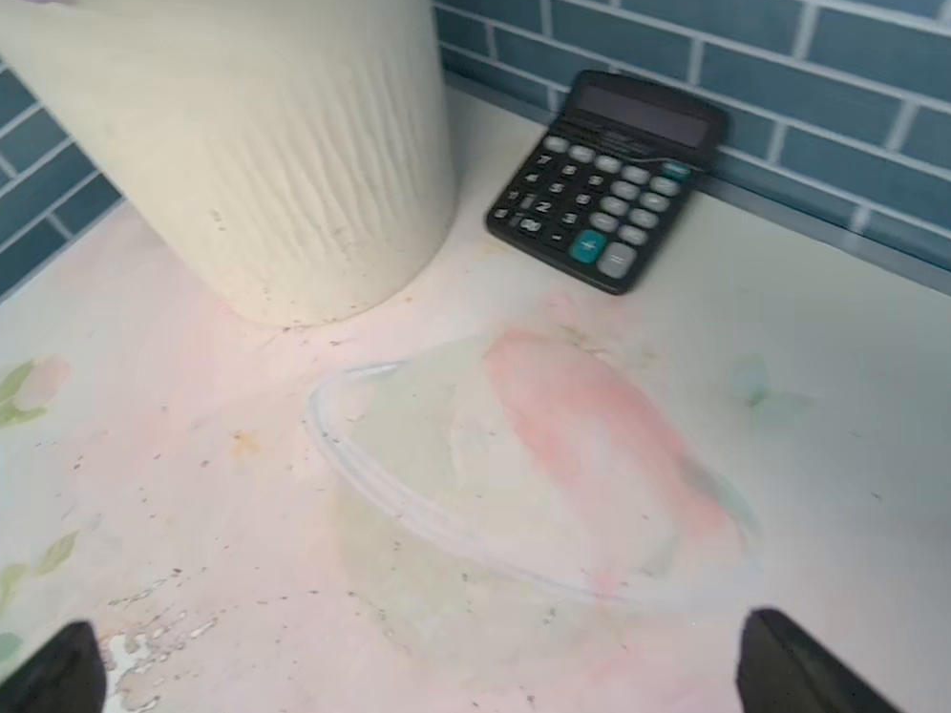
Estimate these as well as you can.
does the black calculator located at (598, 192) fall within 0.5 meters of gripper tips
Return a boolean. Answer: True
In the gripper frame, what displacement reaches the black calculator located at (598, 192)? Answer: Right by 0.136 meters; down by 0.066 meters; forward by 0.371 meters
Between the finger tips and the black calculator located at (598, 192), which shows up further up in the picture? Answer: The black calculator located at (598, 192)
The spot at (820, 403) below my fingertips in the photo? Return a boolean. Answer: False
